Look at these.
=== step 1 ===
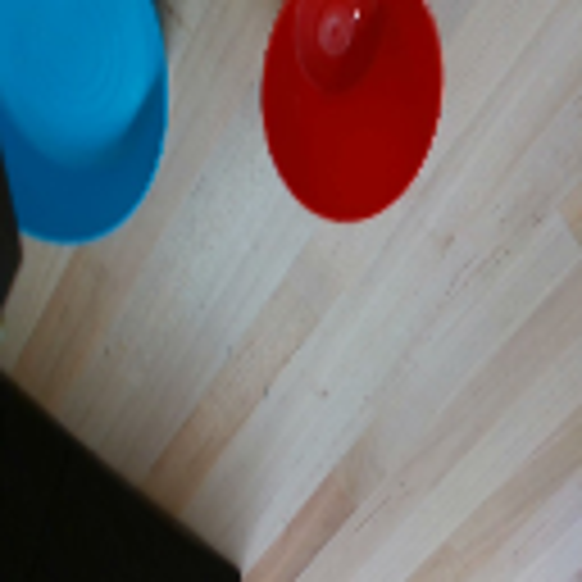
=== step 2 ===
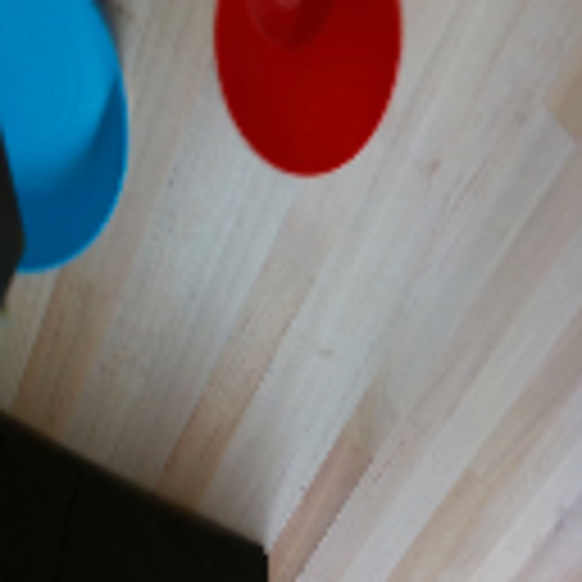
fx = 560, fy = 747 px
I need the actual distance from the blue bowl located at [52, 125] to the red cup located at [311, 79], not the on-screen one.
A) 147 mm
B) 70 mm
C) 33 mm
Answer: A
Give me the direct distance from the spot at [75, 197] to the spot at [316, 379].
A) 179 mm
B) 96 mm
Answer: A
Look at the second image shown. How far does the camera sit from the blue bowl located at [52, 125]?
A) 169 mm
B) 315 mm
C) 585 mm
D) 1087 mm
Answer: B
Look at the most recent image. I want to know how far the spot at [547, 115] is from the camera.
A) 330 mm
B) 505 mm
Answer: A
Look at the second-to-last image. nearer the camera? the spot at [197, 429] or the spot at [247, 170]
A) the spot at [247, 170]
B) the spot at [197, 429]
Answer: A
